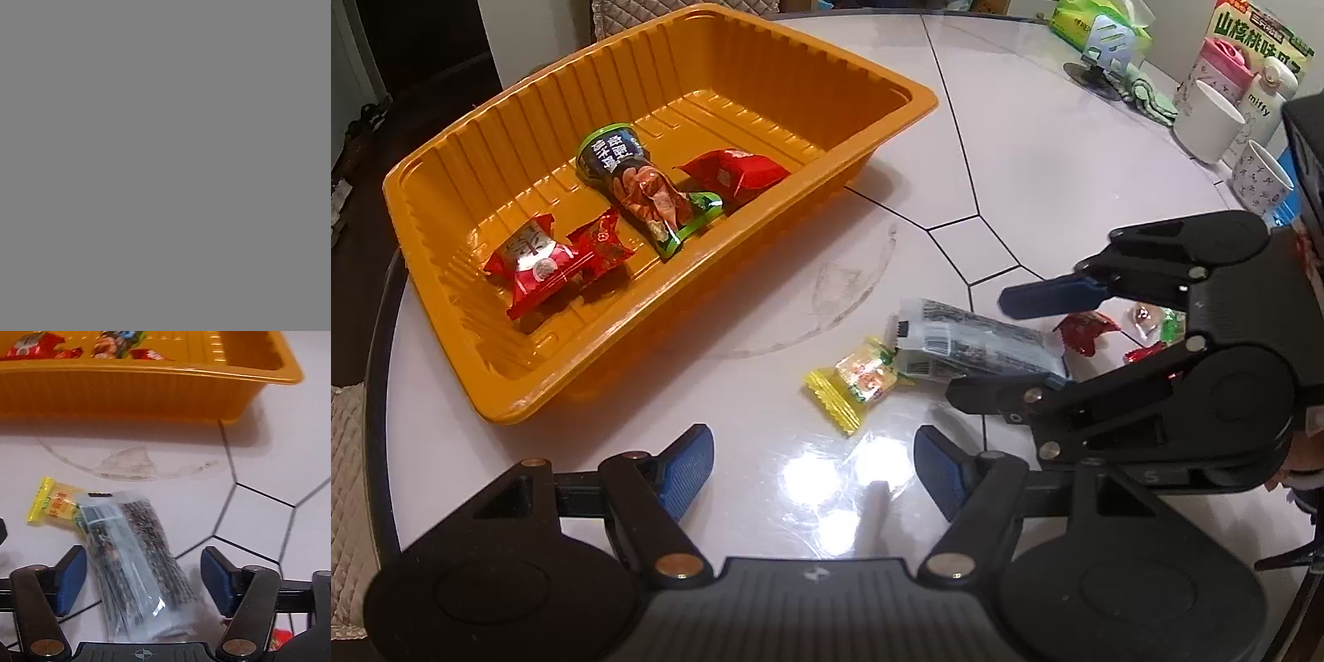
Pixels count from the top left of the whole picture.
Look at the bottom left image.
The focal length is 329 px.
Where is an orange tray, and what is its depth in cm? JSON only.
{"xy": [126, 395], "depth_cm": 22.7}
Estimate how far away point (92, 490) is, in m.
0.215
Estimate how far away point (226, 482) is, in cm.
21.9
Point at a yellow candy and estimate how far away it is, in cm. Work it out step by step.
Position in the image: (54, 507)
Opposite edges: (50, 521), (62, 483)
Size in pixels = sqrt((62 - 50)**2 + (521 - 483)**2) = 40 px
Physical size ~ 2.5 cm
Depth = focal length * physical size / size in pixels = 329 * 2.5 / 40 = 20.6 cm
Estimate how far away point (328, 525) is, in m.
0.197
